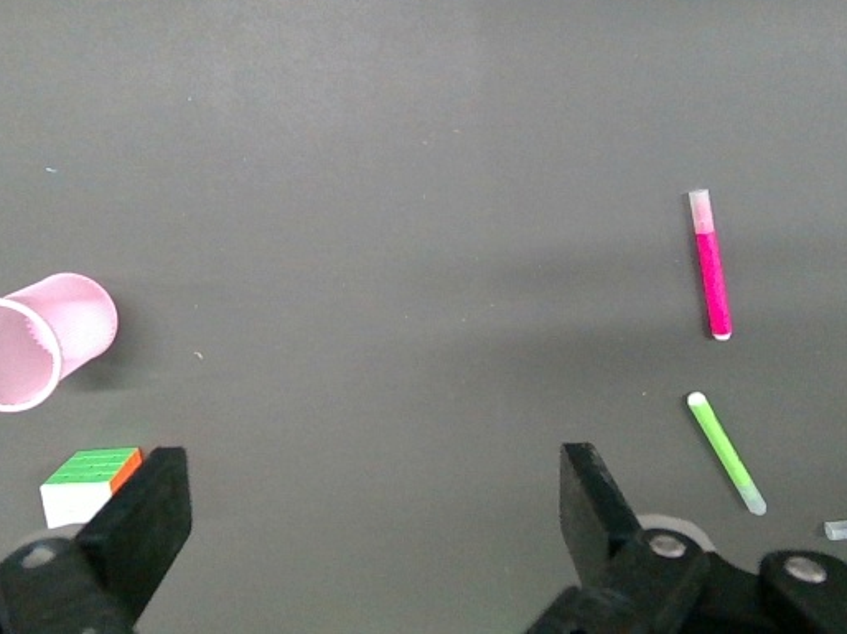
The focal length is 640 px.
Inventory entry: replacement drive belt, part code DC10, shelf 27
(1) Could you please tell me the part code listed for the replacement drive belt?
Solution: DC10
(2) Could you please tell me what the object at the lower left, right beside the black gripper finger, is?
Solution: A puzzle cube
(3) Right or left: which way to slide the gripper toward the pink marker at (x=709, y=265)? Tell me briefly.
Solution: The pink marker at (x=709, y=265) lies to the gripper's right.
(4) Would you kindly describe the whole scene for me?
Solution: A few objects are spread out on a plain grey surface. A cup on its side and a puzzle cube are on the left, while two markers, one bright pink and one green, lie on the right. Black gripper fingers reach in from the bottom corners, and a small pale object is cut off at the right edge.
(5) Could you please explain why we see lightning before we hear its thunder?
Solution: Light travels much faster than sound, so the flash reaches us first.
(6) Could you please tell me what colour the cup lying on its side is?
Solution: Light pink
